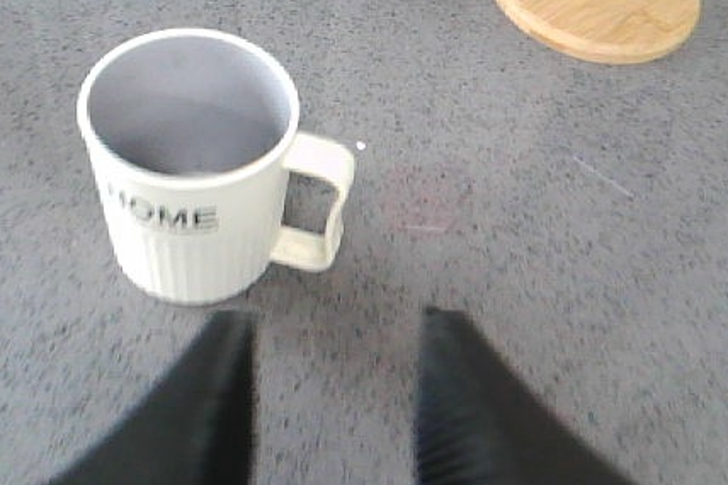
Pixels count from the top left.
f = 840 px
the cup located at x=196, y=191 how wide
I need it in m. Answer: Close to 0.083m.
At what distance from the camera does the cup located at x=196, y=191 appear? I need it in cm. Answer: 29.9cm.
